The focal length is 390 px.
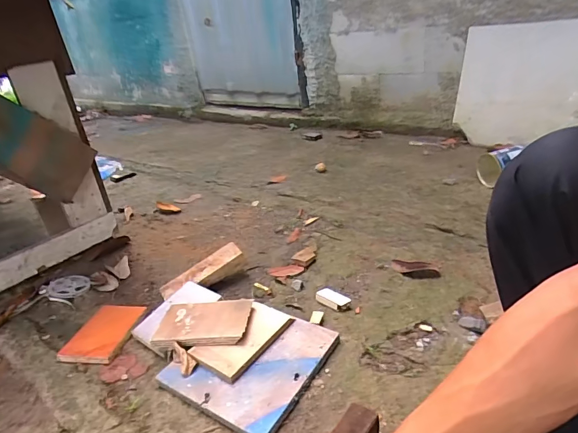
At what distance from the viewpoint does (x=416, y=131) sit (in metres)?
1.882

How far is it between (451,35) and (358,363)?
1662 mm

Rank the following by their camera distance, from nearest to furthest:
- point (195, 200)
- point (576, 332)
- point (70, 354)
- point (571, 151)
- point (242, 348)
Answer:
1. point (576, 332)
2. point (571, 151)
3. point (242, 348)
4. point (70, 354)
5. point (195, 200)

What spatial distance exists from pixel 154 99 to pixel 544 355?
2830 mm

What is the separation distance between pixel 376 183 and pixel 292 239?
0.448 m

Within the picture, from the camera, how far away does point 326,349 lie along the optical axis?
735 mm

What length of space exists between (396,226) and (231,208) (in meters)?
0.583

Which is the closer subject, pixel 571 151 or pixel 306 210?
pixel 571 151

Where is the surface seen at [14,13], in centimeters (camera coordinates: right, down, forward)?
(-59.0, -43.7, 85.7)

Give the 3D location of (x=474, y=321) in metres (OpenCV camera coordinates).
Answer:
(0.366, 0.207, 0.770)

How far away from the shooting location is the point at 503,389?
0.294 meters

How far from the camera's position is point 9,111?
3.085ft

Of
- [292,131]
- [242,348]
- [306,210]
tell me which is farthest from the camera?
[292,131]

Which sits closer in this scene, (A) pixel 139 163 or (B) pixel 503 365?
(B) pixel 503 365

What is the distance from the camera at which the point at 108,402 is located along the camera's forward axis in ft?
2.345

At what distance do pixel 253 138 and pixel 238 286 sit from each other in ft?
4.286

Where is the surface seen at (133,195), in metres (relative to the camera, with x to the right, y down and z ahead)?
(-0.615, -0.082, 1.567)

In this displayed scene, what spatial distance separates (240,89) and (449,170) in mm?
1503

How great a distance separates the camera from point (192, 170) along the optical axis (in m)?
1.793

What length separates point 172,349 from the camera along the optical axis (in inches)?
29.63

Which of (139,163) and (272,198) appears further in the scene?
(139,163)

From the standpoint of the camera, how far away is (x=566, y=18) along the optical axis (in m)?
1.481

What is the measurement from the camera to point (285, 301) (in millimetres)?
905
